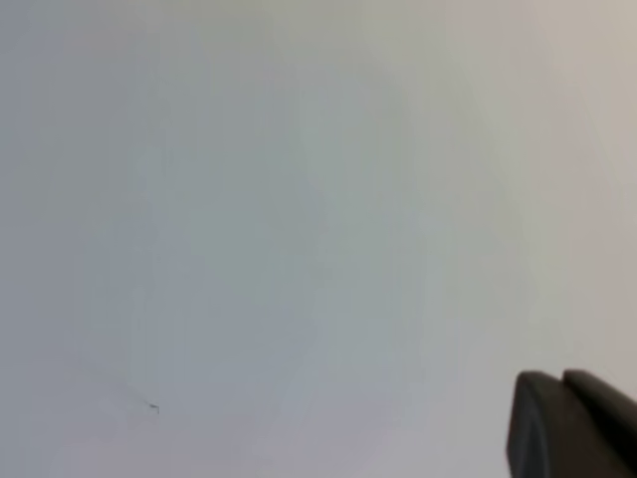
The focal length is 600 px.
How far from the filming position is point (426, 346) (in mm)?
612

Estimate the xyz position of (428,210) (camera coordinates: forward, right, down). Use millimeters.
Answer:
(600, 120, -46)

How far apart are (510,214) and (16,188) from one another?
0.482 meters

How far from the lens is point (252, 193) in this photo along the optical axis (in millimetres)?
595

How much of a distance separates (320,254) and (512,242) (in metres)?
0.191

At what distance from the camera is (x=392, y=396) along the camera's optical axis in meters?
0.616

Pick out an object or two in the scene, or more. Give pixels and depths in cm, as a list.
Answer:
- plain white wall [248,198]: 59.5 cm

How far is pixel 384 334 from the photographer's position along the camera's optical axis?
61.0cm

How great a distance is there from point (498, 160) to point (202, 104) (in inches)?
11.58

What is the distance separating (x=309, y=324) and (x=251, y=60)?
0.264 m

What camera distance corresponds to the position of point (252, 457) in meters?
0.617

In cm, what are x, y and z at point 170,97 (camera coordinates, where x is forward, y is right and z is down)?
(58.6, -13.2, -15.4)

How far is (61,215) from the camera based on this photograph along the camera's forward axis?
1.942ft

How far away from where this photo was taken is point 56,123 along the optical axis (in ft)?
1.916

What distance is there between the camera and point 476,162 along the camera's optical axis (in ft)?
1.963
